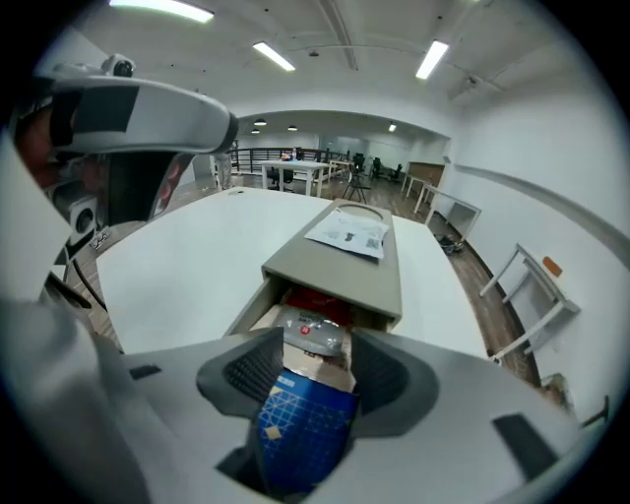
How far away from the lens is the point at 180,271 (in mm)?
189

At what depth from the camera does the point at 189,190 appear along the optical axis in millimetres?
3214

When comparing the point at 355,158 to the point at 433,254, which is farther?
the point at 355,158

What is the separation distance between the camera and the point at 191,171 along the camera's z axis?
3820 mm

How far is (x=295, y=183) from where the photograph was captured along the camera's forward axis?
155.27 inches

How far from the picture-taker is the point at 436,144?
3350 mm

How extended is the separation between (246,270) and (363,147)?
22.165ft

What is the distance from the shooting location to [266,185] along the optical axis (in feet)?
7.012

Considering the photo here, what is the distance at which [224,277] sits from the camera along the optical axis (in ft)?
0.634

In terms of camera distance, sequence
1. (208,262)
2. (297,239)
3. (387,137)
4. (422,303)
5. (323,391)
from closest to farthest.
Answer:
(323,391) → (297,239) → (422,303) → (208,262) → (387,137)

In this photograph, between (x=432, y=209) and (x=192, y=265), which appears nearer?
(x=192, y=265)

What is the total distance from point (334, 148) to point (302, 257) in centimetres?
654.9

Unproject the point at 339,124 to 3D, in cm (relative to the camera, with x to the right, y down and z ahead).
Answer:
(83.6, -488.7, 442.3)

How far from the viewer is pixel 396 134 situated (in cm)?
447.5

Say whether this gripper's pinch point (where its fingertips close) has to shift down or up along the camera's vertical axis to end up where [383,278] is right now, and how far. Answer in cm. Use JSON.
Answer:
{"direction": "up", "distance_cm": 3.4}

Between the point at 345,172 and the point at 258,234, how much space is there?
6.302 m

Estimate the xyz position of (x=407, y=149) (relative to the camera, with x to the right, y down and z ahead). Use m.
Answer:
(3.737, -4.432, 4.804)

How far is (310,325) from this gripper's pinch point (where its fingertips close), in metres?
0.011

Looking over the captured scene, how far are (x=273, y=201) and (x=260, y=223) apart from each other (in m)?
0.161

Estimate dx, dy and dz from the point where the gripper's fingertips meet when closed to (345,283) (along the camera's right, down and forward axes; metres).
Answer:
(0.029, -0.032, 0.005)

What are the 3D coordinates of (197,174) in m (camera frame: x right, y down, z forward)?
(-4.334, -2.972, 4.157)

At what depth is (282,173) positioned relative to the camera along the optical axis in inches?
94.46

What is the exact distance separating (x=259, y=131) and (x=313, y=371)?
22.696 feet

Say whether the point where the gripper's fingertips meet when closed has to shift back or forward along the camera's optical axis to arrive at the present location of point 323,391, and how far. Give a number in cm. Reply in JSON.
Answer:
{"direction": "back", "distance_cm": 2.5}

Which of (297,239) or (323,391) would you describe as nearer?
(323,391)

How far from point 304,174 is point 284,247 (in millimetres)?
4910

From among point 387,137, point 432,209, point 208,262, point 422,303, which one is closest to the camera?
point 422,303
